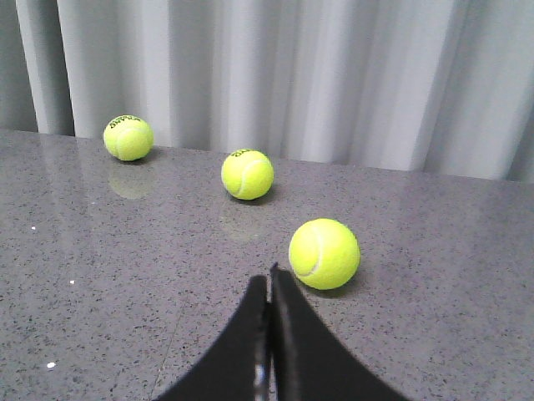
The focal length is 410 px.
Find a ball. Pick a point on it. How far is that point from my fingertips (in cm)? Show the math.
Where the fingertips would meet: pixel (274, 303), depth ≈ 11.7 cm
Ball: pixel (323, 246), depth ≈ 37.0 cm
Ahead = object depth - fingertip depth = 37.0 - 11.7 = 25.3 cm
Right of the fingertips ≈ 5.0 cm
Down from the fingertips ≈ 1.8 cm
Straight-line distance = √(ahead² + right² + down²) = √(25.3² + 5.0² + 1.8²) = 25.9 cm
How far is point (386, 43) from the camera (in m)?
0.616
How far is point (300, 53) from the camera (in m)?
0.625
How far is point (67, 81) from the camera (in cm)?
68.0
